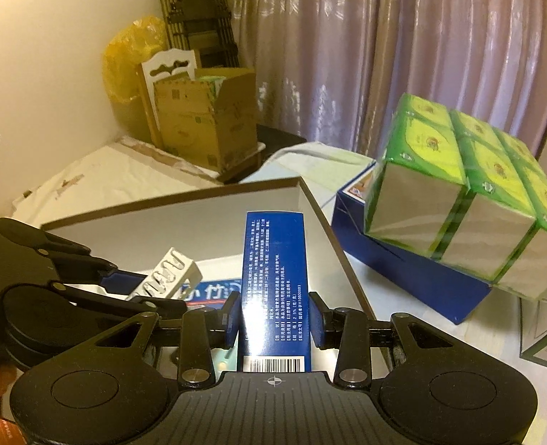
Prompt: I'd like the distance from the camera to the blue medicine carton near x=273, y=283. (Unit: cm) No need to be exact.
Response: The blue medicine carton near x=273, y=283 sits about 13 cm away.

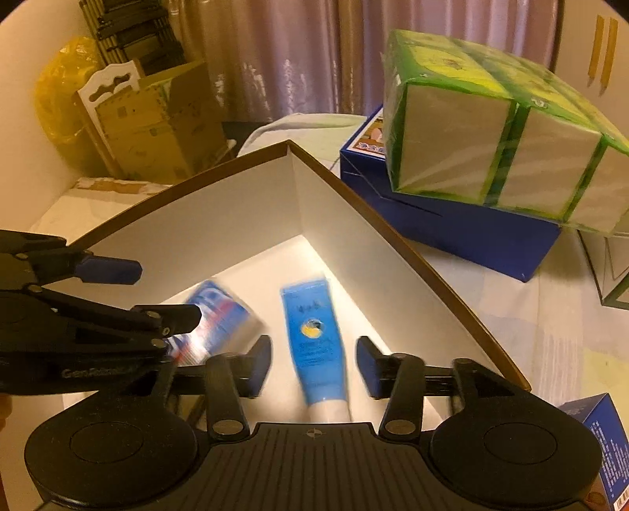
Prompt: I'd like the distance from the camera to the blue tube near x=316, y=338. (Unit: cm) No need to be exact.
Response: The blue tube near x=316, y=338 sits about 24 cm away.

